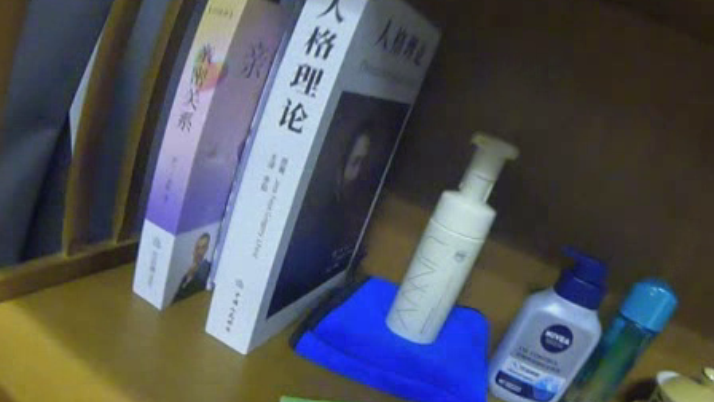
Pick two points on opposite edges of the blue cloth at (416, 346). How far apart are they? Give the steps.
True span: about 12.2 cm
Edges: (323, 316), (487, 369)
Apparent span = sqrt((487 - 323)^2 + (369 - 316)^2) = 172 px
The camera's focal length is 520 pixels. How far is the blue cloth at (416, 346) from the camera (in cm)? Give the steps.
Depth = focal length * true span / apparent span = 520 * 12.2 / 172 = 36.9 cm
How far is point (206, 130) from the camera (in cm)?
28.7
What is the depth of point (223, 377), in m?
0.299
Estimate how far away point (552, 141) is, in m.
0.406
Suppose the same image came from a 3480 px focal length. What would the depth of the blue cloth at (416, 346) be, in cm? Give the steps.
Depth = focal length * true span / apparent span = 3480 * 12.2 / 172 = 246.8 cm
